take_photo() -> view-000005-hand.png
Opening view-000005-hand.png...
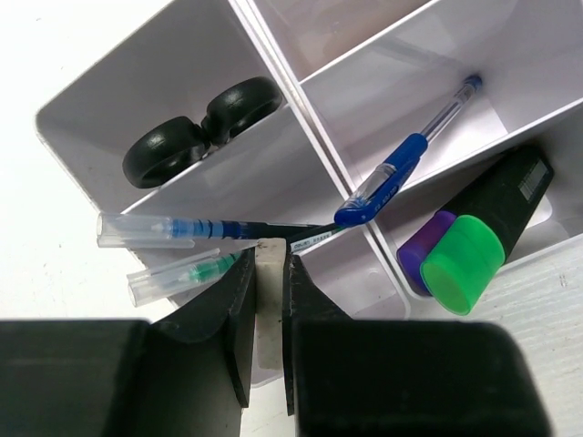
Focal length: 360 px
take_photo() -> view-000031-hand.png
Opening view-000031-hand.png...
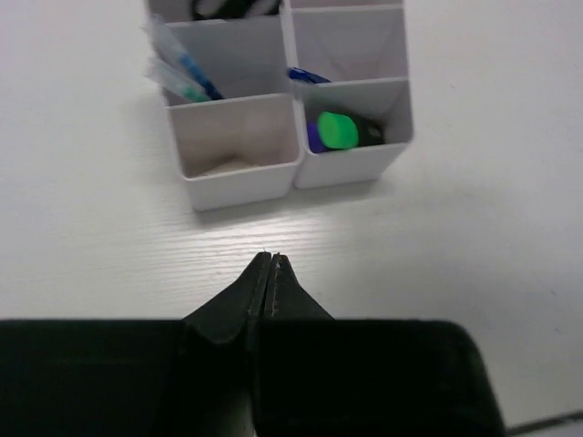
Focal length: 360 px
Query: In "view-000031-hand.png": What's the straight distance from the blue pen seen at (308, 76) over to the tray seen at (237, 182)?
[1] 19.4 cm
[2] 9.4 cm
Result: [2] 9.4 cm
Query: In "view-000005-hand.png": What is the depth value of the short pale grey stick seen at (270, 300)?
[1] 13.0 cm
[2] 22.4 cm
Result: [1] 13.0 cm
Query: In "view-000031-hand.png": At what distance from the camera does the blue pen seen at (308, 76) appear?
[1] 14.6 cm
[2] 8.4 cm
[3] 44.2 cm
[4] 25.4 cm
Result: [4] 25.4 cm
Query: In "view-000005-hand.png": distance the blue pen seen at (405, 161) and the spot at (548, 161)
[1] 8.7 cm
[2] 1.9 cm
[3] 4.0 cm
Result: [1] 8.7 cm
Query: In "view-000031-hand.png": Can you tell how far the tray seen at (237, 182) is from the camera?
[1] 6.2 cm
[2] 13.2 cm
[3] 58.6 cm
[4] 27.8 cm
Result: [4] 27.8 cm
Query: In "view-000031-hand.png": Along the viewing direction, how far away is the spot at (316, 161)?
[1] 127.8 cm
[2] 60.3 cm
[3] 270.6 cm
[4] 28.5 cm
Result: [4] 28.5 cm
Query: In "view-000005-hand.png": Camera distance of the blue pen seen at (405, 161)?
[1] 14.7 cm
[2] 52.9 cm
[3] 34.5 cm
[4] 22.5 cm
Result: [1] 14.7 cm
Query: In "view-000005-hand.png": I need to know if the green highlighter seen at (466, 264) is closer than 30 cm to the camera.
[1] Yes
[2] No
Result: [1] Yes
